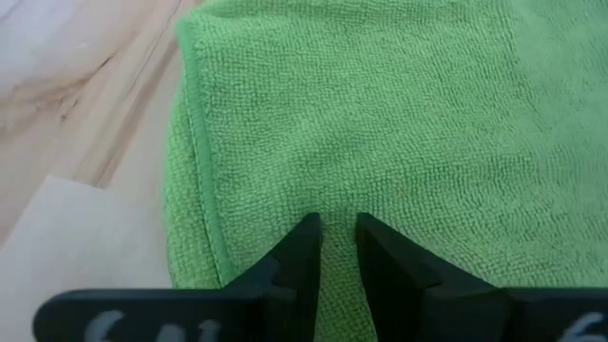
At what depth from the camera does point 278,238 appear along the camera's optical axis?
3.65 inches

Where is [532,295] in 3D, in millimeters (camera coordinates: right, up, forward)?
(26, -14, 34)

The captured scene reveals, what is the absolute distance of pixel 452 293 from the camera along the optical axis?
55 mm

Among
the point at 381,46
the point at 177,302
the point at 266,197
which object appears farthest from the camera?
the point at 381,46

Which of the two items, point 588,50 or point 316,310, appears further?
point 588,50

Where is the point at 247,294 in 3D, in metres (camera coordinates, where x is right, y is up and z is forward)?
(-0.007, -0.014, 0.035)

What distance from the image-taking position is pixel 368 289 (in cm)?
8.8

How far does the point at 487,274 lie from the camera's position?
0.10m

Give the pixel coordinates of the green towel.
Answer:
[380,124]

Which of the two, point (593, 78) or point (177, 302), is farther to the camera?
point (593, 78)

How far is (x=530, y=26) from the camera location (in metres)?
0.14

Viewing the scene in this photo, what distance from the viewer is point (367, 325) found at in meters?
0.10

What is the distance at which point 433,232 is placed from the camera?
0.10 metres

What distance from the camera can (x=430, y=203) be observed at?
100 millimetres

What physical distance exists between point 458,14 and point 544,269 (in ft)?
0.36

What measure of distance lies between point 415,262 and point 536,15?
0.482 feet

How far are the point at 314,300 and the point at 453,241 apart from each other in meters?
0.05
